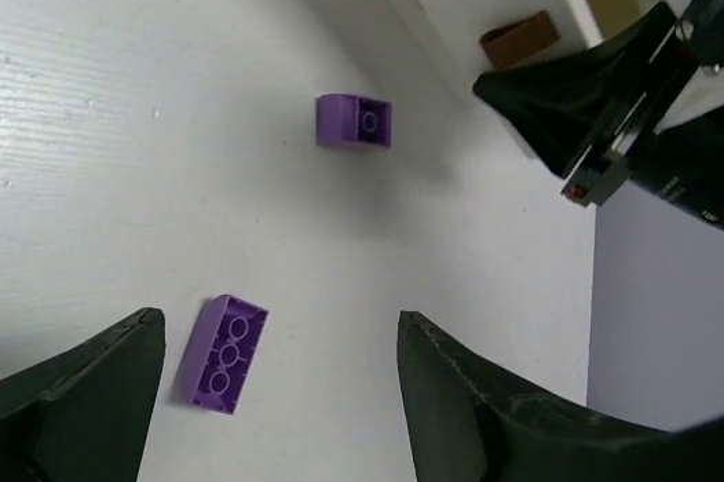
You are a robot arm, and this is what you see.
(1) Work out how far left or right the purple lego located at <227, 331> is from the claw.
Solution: left by 0.035 m
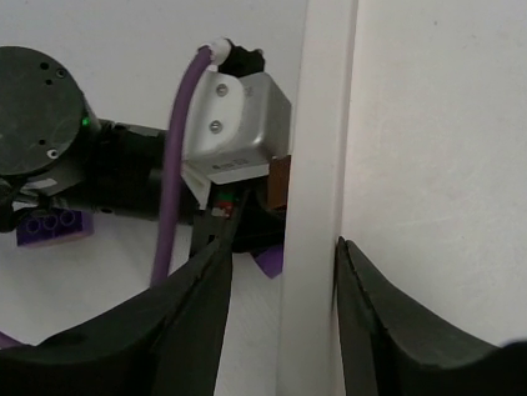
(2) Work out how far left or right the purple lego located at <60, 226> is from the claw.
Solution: left by 0.200 m
